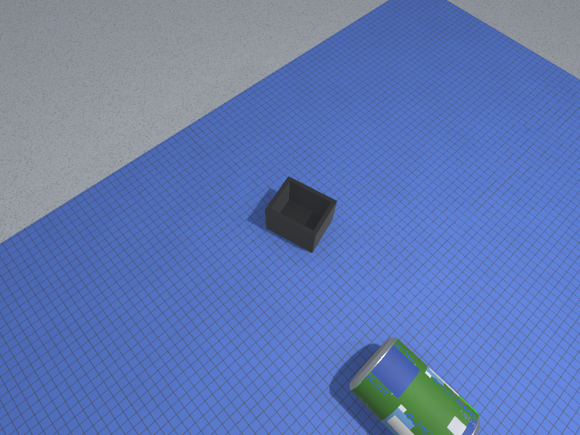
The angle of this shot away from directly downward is 28 deg.
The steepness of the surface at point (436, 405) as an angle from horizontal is 6 deg.
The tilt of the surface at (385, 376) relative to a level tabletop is 16 deg.
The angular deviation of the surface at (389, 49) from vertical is 90 deg.
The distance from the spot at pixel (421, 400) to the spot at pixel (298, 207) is 10.9 inches.
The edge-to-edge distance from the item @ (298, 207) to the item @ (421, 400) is 5.5 inches.
